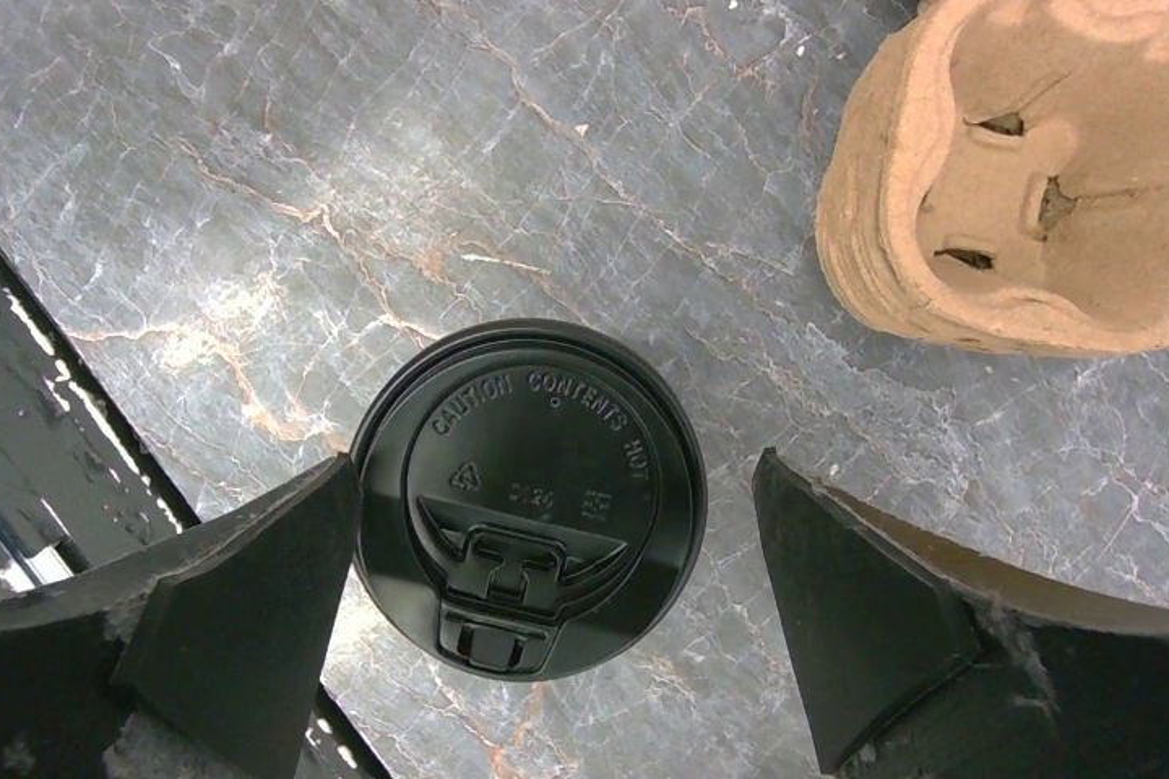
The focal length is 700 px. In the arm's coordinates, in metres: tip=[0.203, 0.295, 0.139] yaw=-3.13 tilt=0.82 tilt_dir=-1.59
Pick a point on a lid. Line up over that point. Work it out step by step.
Lid: at (525, 450)
Going straight down, the gripper lands at: (554, 459)
Offset right in the image: about -0.006 m
Offset up in the image: about 0.002 m
Image right, in the arm's axes = (cos(yaw), sin(yaw)) = (cos(-3.13), sin(-3.13)) = (-1.000, -0.012)
Image up, in the arm's axes = (-sin(yaw), cos(yaw)) = (0.012, -1.000)
Move = offset right * image right + offset up * image up = -0.006 * (-1.000, -0.012) + 0.002 * (0.012, -1.000) = (0.006, -0.002) m
Target = tip + move = (0.203, 0.295) + (0.006, -0.002) = (0.209, 0.293) m
Distance to move = sqrt(0.006^2 + (-0.002)^2) = 0.006 m
Lined up already (within 0.02 m)? 0.006 < 0.02, so yes
